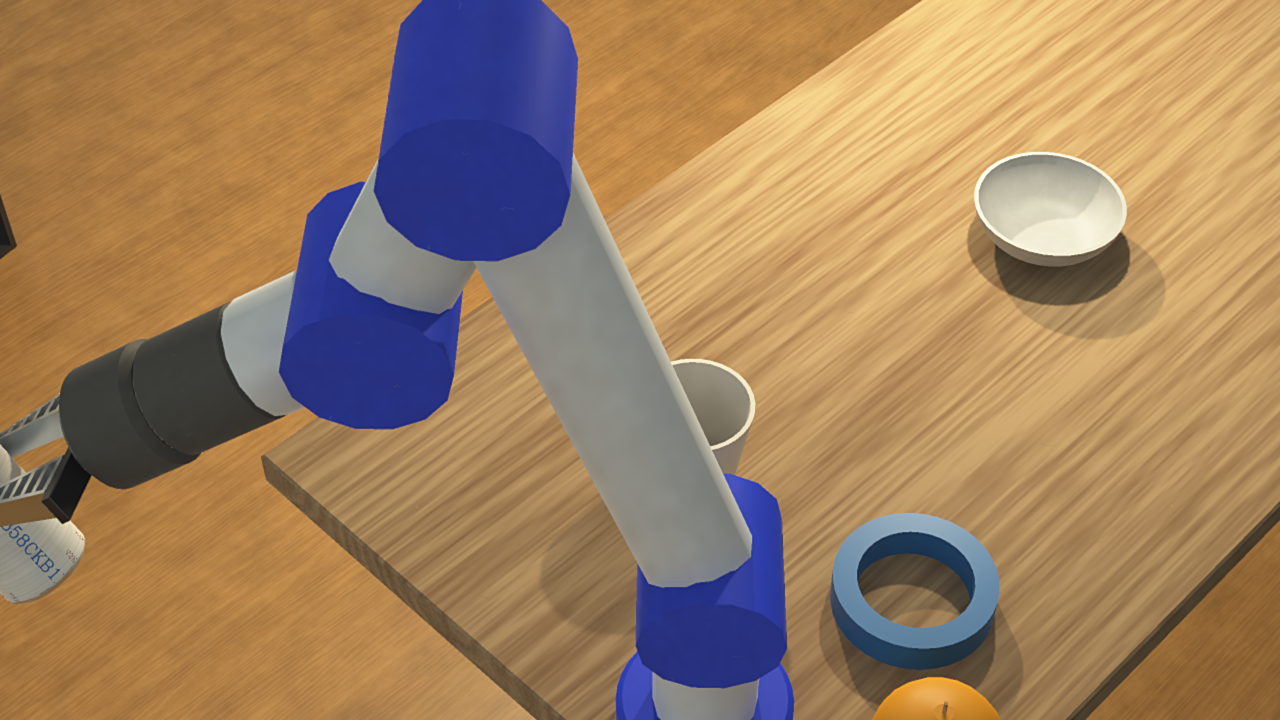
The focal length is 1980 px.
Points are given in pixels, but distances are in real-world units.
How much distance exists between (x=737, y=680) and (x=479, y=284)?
145.0cm

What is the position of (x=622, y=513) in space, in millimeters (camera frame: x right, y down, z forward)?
(-9, 79, 1025)

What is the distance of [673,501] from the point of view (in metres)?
1.014

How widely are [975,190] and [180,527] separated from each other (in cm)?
112.1

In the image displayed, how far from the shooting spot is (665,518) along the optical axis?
102.2cm

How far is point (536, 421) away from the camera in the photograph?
1.395 m

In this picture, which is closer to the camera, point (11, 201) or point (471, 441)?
point (471, 441)

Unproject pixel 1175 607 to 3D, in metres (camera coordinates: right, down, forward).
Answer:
(0.348, 0.161, 1.290)

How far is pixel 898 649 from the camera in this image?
48.98 inches

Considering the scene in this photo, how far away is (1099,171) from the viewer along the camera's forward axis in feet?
4.983

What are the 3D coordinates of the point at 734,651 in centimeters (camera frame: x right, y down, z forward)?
(5.2, 16.0, 108.6)

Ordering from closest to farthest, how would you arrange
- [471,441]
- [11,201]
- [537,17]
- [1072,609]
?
[537,17], [1072,609], [471,441], [11,201]

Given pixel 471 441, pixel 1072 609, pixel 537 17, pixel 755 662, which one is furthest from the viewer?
pixel 471 441

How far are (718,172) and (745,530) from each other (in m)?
0.546

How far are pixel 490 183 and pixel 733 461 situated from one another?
0.514 metres

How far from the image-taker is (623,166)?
2.657m

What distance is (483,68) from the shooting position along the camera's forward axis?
2.715 ft

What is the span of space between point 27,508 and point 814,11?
2.049m

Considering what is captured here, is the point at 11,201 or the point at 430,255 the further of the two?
the point at 11,201

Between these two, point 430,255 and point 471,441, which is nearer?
point 430,255

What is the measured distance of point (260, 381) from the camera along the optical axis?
96.2 centimetres

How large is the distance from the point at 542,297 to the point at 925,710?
0.400 meters

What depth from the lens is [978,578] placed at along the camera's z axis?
50.21 inches
